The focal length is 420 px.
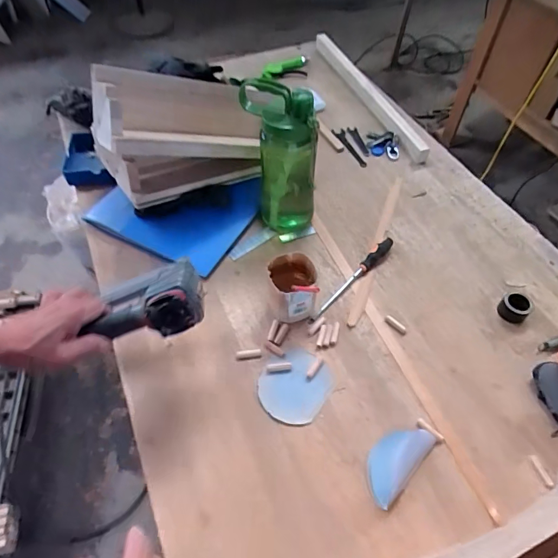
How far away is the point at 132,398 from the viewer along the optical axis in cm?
63.3

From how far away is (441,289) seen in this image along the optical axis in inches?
29.57

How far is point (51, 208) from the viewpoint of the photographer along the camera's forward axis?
4.406ft

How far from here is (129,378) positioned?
642 mm

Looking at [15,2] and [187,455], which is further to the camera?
[15,2]

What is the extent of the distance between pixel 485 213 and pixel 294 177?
1.372 feet

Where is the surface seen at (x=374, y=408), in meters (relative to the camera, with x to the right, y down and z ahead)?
(0.141, 0.192, 0.620)

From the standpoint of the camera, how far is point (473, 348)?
68.4cm

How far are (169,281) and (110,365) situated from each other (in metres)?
1.065

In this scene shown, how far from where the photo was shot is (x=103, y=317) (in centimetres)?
52.3

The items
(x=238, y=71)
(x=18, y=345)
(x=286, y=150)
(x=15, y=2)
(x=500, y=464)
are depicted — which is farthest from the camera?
(x=15, y=2)

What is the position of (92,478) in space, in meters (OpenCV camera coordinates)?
(-0.565, 0.605, 1.268)

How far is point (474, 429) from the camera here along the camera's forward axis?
0.609 metres

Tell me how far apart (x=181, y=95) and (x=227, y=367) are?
0.476m

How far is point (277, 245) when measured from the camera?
2.692 feet

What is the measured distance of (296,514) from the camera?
1.770 feet

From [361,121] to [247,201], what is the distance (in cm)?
41.2

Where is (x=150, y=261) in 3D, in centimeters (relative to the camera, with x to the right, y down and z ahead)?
(-24.2, -3.3, 78.7)

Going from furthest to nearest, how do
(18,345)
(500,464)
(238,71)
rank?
(238,71), (500,464), (18,345)

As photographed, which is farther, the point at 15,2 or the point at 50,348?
the point at 15,2

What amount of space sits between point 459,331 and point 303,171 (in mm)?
383

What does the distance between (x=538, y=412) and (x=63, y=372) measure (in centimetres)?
135.9
